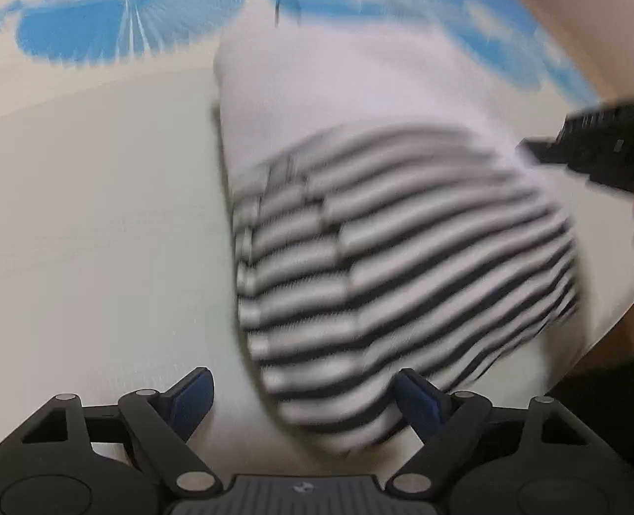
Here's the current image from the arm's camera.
The camera sees the surface at (23, 156) at a depth of 19.1 cm.
From the viewpoint of this photo, the surface at (24, 399) is 14.4 cm away.
Between the surface at (88, 72) and the surface at (578, 84), the one closer to the camera is the surface at (88, 72).
Seen from the camera, the surface at (477, 19) lies at a depth of 57.5 cm.
In this image, the depth of the surface at (167, 279) is roughly 19.3 cm.
The z-distance from the camera to the surface at (150, 163) is 21.7 cm.
